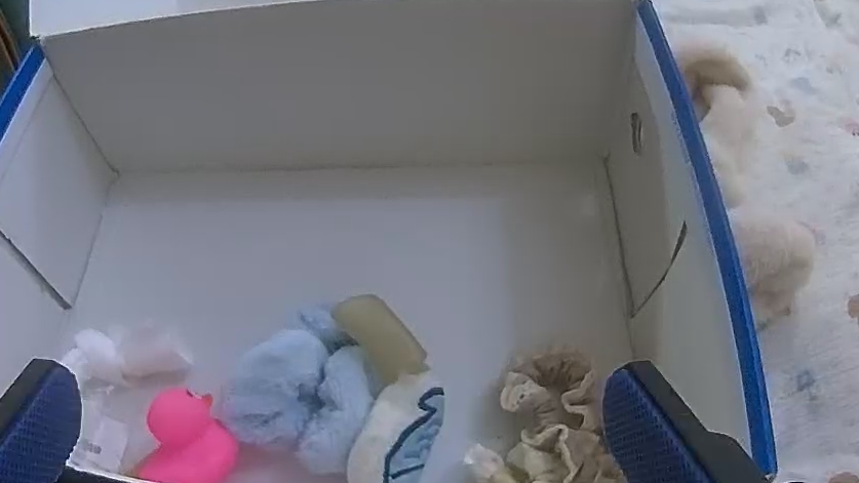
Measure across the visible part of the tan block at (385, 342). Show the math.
Physical size ≈ 4.4 cm
Edges: (348, 299), (413, 375)
Size in pixels = √((413 - 348)² + (375 - 299)²) = 100 px
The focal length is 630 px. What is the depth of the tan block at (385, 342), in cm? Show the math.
Depth = focal length · physical size / size in pixels = 630 · 4.4 / 100 = 27.7 cm
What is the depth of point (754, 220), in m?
0.282
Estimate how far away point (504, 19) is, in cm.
29.9
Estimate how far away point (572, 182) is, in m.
0.355
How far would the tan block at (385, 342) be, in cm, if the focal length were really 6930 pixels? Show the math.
Depth = focal length · physical size / size in pixels = 6930 · 4.4 / 100 = 304.9 cm
